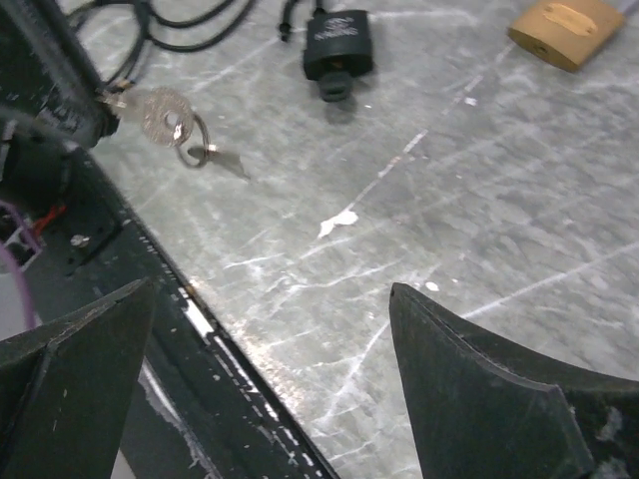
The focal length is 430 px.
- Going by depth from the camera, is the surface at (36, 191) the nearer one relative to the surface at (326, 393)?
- nope
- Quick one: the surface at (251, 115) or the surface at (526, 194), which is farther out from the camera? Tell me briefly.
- The farther one is the surface at (251, 115).
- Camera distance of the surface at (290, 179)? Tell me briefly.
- Depth: 35.3 cm.
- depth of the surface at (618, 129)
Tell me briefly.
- Its depth is about 30.0 cm.
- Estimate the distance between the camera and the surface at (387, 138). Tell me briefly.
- Its depth is about 34.0 cm.
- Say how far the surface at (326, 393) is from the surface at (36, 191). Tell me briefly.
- ~30.9 cm
